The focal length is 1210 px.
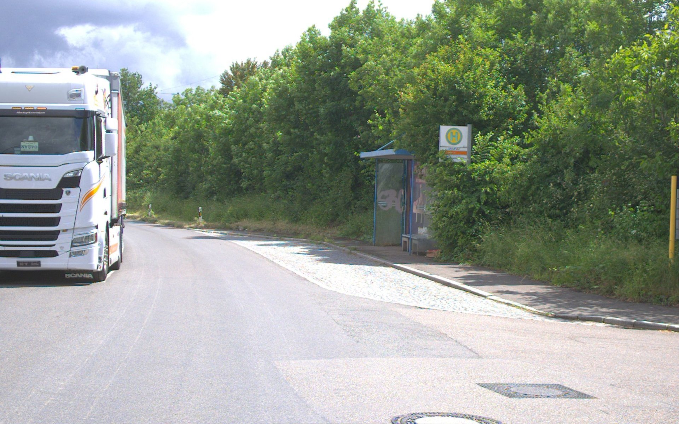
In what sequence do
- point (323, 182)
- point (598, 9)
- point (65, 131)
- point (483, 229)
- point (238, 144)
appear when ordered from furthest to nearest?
point (238, 144), point (323, 182), point (598, 9), point (483, 229), point (65, 131)

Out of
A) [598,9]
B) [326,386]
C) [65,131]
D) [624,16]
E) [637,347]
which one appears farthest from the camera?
[598,9]

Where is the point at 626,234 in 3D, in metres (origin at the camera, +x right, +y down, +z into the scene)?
(5.64, 0.51, 23.60)

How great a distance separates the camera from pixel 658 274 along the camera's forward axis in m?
20.9

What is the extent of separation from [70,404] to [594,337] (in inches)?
324

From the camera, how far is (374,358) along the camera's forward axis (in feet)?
39.7

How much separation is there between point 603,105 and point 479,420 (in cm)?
1791

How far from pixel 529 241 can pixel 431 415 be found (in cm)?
1893

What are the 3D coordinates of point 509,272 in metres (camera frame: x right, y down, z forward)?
(3.78, 1.42, 26.58)

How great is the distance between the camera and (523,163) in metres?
30.2

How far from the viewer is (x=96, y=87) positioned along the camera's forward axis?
21.8 m

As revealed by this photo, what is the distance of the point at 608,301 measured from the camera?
20.6m

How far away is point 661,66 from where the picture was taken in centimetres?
2190

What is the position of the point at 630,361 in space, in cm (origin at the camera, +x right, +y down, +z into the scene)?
(315, 165, 1300)

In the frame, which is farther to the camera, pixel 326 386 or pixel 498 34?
pixel 498 34

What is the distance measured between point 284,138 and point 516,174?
2983cm

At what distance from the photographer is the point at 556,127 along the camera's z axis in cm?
2812

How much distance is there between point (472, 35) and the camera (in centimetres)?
3545

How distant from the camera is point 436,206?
30.8m

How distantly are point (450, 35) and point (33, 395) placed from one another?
87.4 ft

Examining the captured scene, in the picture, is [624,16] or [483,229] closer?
[624,16]

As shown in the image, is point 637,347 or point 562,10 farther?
point 562,10

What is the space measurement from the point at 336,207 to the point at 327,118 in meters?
3.53
